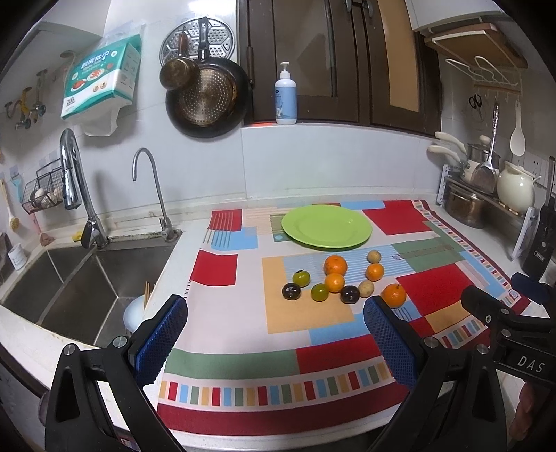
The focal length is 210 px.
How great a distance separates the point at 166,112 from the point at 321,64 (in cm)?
48.4

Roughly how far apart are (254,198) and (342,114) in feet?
1.274

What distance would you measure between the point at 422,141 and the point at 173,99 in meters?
0.779

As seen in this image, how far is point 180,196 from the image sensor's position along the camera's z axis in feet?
1.930

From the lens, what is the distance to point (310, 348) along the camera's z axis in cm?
24.7

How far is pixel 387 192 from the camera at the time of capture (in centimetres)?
63.2

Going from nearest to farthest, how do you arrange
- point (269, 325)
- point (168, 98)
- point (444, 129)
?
point (269, 325), point (168, 98), point (444, 129)

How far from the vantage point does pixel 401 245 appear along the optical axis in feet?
1.446

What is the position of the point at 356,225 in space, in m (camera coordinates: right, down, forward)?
(0.203, -0.027, 0.509)

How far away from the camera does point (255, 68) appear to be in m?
0.478

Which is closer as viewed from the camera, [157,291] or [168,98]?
[157,291]

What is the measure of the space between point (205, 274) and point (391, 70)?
847 mm

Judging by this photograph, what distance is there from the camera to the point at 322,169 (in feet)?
1.939

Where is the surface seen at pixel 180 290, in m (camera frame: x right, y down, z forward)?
(-0.167, 0.095, 0.342)

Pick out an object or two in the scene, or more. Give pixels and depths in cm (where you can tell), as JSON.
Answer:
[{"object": "soap bottle", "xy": [286, 96], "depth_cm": 48.0}, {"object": "colourful patterned cloth", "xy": [222, 362], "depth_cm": 23.0}, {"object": "empty green plate", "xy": [327, 226], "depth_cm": 52.2}, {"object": "steel sink", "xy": [80, 285]}]

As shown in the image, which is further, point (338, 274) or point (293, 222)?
point (293, 222)

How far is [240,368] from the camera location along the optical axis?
0.736 ft

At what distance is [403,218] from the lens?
555 mm
